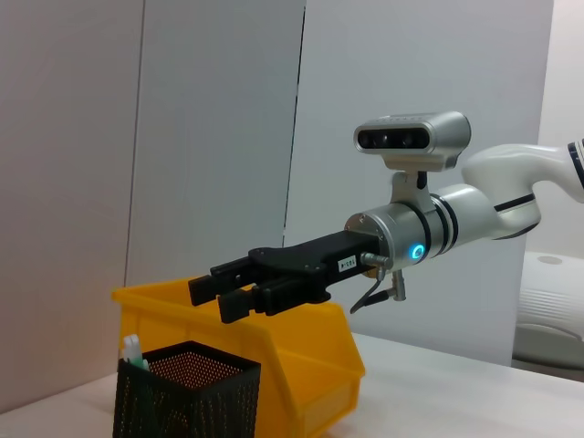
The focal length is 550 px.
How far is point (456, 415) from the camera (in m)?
0.624
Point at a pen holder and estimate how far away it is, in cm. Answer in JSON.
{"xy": [197, 391], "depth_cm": 34.5}
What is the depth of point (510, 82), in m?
0.859
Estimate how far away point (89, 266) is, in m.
0.603
